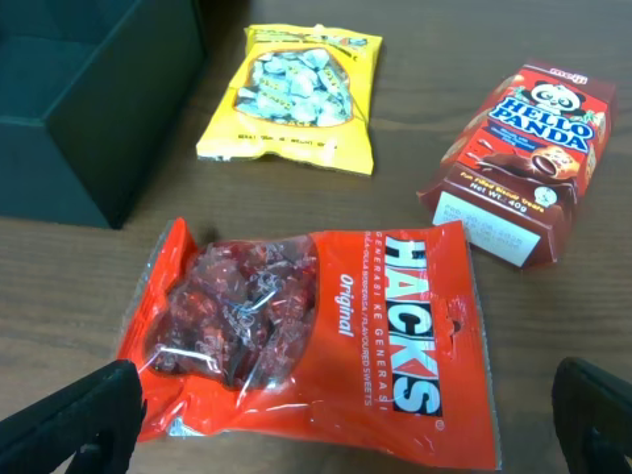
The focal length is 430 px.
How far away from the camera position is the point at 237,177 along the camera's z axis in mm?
276

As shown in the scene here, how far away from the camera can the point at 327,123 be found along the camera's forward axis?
0.273 metres

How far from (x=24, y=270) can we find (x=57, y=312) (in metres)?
0.036

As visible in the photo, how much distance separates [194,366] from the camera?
0.178m

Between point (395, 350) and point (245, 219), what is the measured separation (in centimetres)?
12.2

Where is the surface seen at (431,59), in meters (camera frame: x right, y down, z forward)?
(0.096, -0.147, 0.348)

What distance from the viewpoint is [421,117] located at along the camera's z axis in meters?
0.305

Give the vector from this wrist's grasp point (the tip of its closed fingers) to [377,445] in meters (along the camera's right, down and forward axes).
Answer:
(0.018, 0.045, 0.066)

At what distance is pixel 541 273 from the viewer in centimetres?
23.1

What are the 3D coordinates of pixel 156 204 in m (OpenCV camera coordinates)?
(-0.096, -0.019, 0.263)

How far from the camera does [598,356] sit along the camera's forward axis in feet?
0.668

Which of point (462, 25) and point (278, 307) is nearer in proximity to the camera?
point (278, 307)

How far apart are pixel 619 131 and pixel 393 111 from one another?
16.6 centimetres

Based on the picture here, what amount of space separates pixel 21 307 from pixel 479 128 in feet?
0.872

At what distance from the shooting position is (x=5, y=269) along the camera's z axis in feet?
0.787

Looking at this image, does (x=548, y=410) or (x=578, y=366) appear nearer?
(x=578, y=366)

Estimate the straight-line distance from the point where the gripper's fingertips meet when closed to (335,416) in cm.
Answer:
7.5

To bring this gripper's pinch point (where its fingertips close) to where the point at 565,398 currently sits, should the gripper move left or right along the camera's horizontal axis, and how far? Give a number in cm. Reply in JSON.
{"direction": "right", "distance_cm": 4.7}

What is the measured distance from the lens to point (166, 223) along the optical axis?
25.5cm

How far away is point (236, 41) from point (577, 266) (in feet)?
1.020

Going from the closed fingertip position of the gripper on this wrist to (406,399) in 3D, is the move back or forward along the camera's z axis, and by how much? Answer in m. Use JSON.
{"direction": "forward", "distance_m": 0.075}

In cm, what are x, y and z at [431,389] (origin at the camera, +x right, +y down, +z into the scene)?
(4.8, 6.3, 17.4)

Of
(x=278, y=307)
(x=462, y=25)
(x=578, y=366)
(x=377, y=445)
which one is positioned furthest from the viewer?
(x=462, y=25)

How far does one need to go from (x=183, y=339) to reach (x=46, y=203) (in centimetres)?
12.4

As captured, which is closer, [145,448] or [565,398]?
[565,398]

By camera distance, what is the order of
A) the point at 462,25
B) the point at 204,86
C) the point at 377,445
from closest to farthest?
1. the point at 377,445
2. the point at 204,86
3. the point at 462,25

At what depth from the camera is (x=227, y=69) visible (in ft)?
1.120
